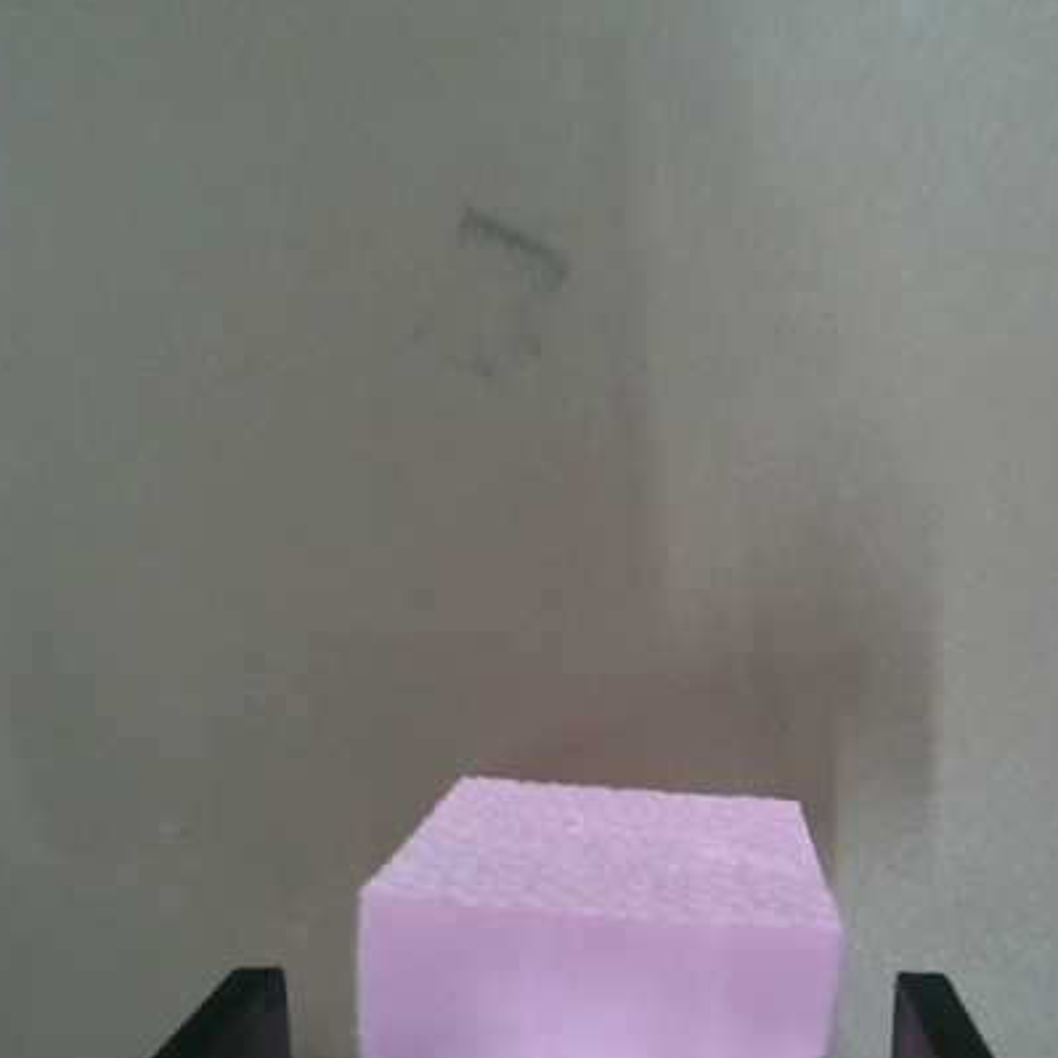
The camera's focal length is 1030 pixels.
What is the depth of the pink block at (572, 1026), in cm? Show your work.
Physical size ≈ 5.6 cm
Opposite edges: (362, 1021), (826, 1033)
Apparent size = √((826 - 362)² + (1033 - 1021)²) = 464 px
Depth = focal length · physical size / apparent size = 1030 · 5.6 / 464 = 12.4 cm
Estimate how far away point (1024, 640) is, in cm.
17.6
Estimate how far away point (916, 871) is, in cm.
18.2
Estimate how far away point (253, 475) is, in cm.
17.9
